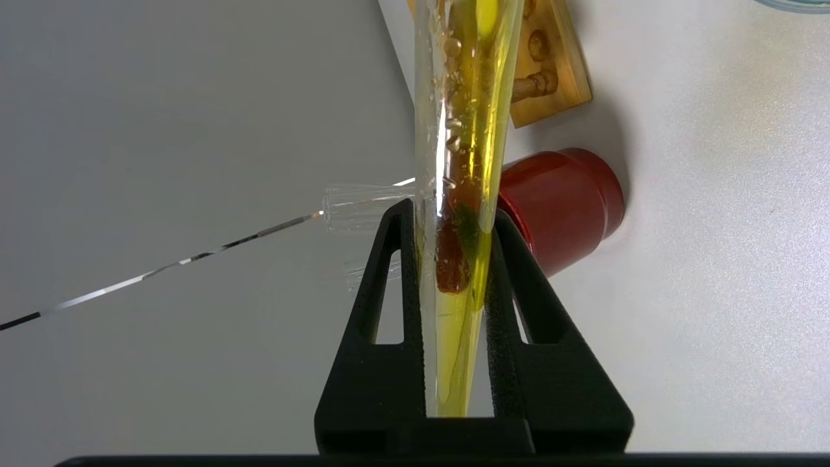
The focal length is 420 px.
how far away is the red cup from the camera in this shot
Estimated at 24.5 centimetres.
